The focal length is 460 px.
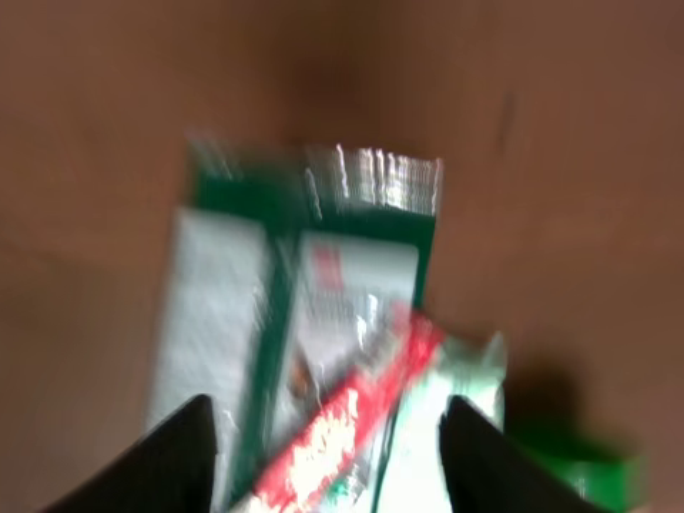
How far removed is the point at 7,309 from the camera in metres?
0.244

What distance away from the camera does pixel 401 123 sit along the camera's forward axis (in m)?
0.264

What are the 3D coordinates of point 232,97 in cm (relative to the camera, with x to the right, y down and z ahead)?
(-6.1, -8.8, 25.4)

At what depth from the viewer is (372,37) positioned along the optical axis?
261 mm

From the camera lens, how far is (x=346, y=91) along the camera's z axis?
0.854 feet

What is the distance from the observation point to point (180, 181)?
0.252 metres

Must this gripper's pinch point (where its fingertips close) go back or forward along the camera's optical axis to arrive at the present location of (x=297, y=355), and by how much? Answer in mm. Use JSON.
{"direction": "forward", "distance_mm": 141}

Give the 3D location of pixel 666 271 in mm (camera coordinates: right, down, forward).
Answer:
(193, 9, 282)

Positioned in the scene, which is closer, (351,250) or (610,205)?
(351,250)

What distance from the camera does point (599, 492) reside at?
21.5cm

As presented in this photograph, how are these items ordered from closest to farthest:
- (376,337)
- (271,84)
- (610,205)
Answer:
(376,337) < (271,84) < (610,205)

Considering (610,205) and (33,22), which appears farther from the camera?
(610,205)

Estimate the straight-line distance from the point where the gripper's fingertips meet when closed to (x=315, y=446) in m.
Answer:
0.153

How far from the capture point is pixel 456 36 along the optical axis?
0.873ft

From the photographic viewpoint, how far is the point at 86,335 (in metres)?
0.249

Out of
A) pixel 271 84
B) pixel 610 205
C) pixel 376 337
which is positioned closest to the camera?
pixel 376 337

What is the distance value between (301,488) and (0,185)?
0.747 ft

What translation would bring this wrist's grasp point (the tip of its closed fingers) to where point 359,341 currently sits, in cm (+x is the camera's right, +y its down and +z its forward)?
(1.4, 0.9, 13.9)

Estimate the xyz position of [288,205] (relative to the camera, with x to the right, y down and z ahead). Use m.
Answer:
(-0.028, -0.026, 0.238)

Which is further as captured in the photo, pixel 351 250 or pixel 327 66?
pixel 327 66

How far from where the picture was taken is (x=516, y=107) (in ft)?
0.888

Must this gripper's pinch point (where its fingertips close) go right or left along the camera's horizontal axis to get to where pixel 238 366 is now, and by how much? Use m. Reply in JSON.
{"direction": "left", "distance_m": 0.049}

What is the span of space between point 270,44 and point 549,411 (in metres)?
0.266

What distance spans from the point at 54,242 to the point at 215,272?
0.306 feet

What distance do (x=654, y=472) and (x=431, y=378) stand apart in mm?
164

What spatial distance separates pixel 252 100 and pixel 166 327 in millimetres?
133

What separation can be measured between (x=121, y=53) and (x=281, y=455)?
0.231 m
